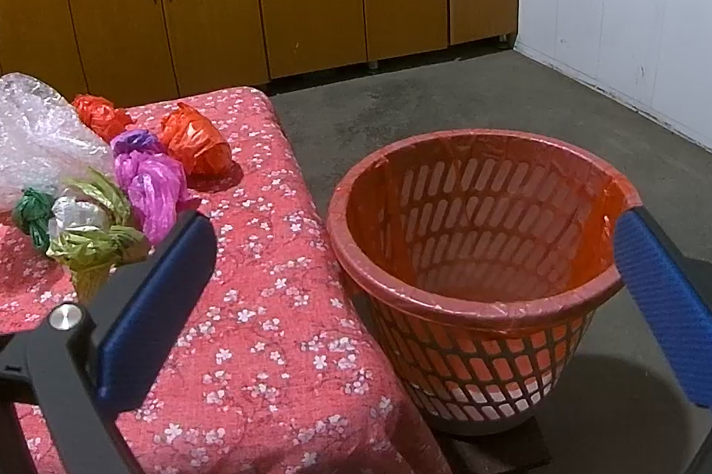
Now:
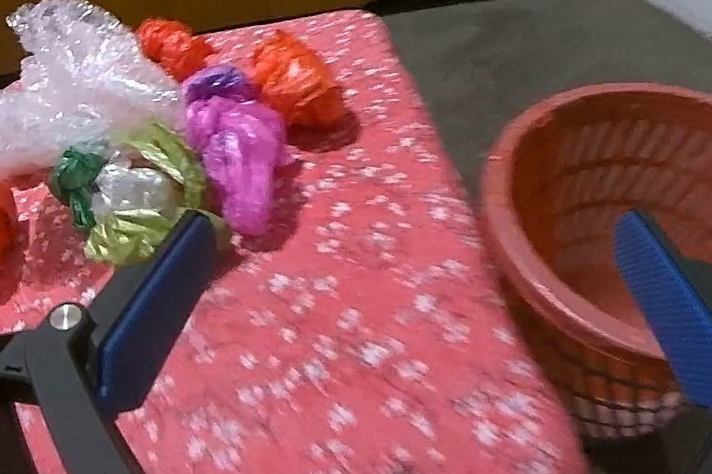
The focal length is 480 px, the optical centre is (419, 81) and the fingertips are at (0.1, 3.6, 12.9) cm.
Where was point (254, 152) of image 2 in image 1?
[163, 188]
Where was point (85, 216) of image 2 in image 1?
[42, 239]
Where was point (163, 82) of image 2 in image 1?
[96, 141]
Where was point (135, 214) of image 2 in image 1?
[82, 230]
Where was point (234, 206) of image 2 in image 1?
[151, 225]
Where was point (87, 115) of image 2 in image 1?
[42, 164]
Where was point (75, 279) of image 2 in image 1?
[35, 286]
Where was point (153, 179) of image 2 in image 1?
[92, 208]
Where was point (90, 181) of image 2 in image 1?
[46, 213]
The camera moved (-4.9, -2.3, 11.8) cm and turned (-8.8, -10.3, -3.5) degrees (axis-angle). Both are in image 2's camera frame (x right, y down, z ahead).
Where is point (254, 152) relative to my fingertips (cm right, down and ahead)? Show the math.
In image 1: (163, 188)
Lens distortion: too large to triangulate
Depth: about 27.0 cm
Right of the camera: about -9.8 cm
Down from the camera: about 4.2 cm
Offset = (right, down, depth) - fingertips = (-9.8, 4.2, 27.0) - (0.1, 3.6, 12.9) = (-9.9, 0.6, 14.1) cm
If I closed now, would that point be between the fingertips? no
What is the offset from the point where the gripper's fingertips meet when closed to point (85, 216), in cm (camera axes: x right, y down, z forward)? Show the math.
In image 1: (42, 239)
Lens distortion: too large to triangulate
Depth: about 24.6 cm
Right of the camera: about -21.6 cm
Down from the camera: about 8.8 cm
Offset = (right, down, depth) - fingertips = (-21.6, 8.8, 24.6) - (0.1, 3.6, 12.9) = (-21.7, 5.2, 11.7) cm
If I closed now, would that point be between the fingertips? no
